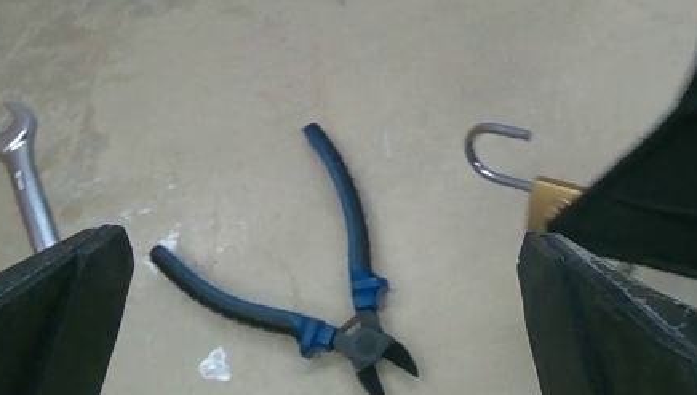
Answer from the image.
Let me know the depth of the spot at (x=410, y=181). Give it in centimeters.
39 centimeters.

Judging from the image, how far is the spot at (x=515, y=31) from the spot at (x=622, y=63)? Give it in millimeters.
66 millimeters.

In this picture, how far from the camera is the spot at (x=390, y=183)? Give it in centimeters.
39 centimeters.

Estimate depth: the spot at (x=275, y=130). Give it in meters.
0.41 meters.

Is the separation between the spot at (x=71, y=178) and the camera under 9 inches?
No.

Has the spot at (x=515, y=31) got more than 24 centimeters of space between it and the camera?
Yes.

